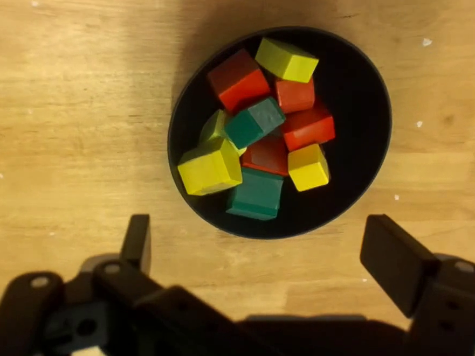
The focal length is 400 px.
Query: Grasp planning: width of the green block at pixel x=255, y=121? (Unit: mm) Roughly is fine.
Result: 26
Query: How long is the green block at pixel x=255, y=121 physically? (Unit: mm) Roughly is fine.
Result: 46
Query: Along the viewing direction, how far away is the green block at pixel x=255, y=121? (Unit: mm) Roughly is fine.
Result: 304
